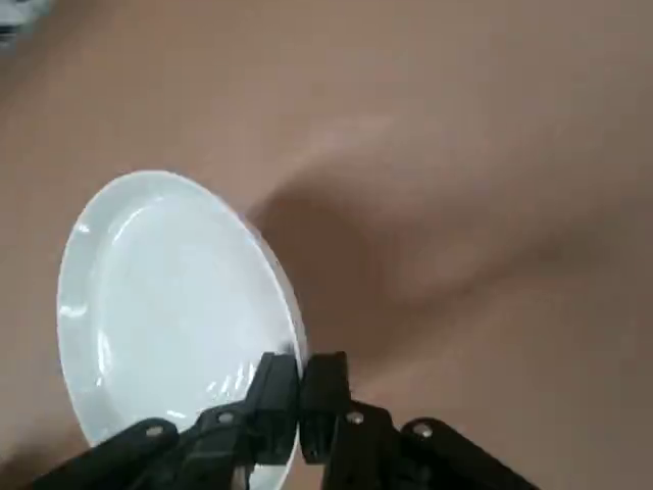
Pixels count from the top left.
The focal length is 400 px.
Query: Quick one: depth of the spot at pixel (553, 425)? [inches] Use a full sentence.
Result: The z-distance from the camera to the spot at pixel (553, 425) is 12.1 inches.
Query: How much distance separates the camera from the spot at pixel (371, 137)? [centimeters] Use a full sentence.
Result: The depth of the spot at pixel (371, 137) is 32.4 centimeters.
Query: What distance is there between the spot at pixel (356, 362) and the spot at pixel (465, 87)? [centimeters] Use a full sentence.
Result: Measured in 3D, the distance from the spot at pixel (356, 362) to the spot at pixel (465, 87) is 24.4 centimeters.
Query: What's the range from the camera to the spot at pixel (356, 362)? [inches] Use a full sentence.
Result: From where the picture was taken, the spot at pixel (356, 362) is about 13.9 inches away.
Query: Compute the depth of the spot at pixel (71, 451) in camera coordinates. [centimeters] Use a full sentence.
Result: The spot at pixel (71, 451) has a depth from the camera of 47.8 centimeters.
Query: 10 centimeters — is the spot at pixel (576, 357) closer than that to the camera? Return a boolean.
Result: False
